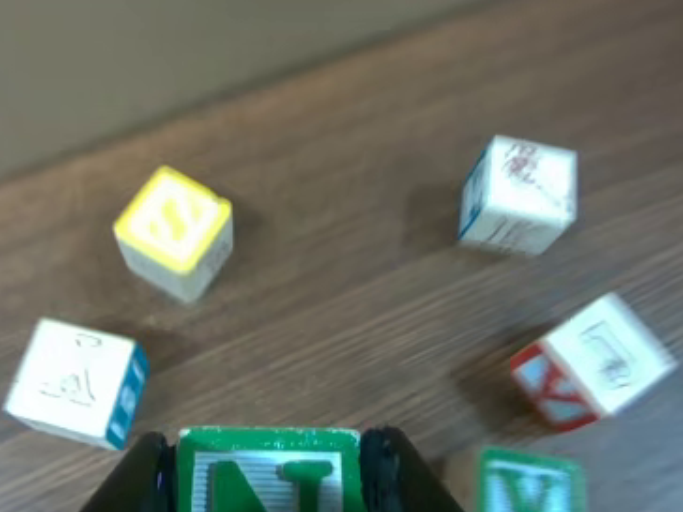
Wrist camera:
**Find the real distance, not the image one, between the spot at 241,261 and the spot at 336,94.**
9.3 cm

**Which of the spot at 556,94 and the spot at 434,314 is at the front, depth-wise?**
the spot at 434,314

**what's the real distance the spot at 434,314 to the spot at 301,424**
6.5 cm

